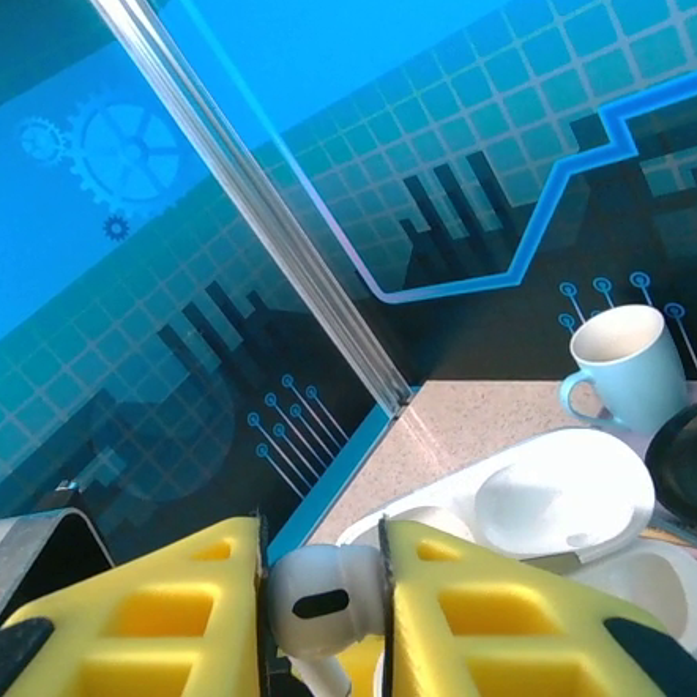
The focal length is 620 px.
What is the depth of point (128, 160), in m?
0.740
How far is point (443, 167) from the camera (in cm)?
63.7
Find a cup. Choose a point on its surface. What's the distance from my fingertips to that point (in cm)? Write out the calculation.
Where the fingertips would meet: at (325, 554), depth ≈ 9.3 cm
Cup: at (631, 349), depth ≈ 57.9 cm
Ahead = object depth − fingertip depth = 57.9 − 9.3 = 48.6 cm
Right of the fingertips ≈ 29.6 cm
Down from the fingertips ≈ -1.2 cm
Total distance = √(ahead² + right² + down²) = √(48.6² + 29.6² + (-1.2)²) = 56.9 cm
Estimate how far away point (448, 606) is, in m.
0.069
